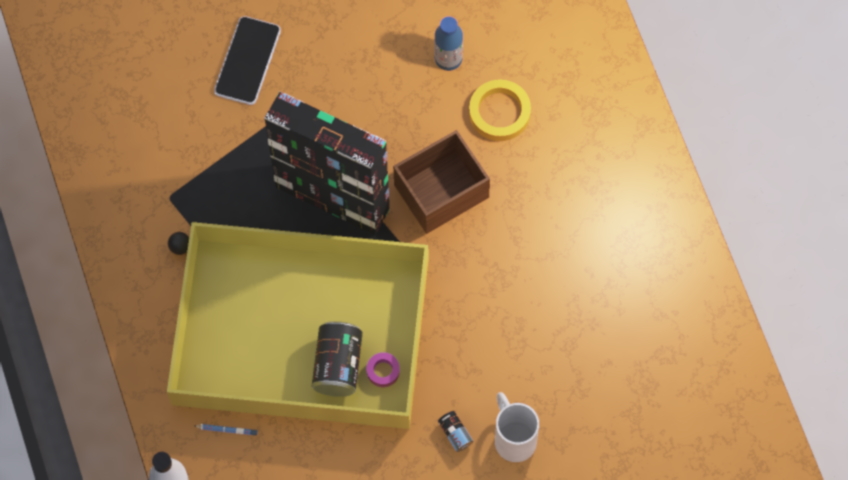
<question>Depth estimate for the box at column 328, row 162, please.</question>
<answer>4.1m.</answer>
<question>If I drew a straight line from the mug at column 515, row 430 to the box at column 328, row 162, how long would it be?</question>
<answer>0.5m.</answer>
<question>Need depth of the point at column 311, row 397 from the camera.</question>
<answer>4.2m.</answer>
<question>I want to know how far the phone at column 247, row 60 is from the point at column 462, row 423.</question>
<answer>0.8m.</answer>
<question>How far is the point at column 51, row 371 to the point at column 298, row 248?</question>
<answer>0.9m.</answer>
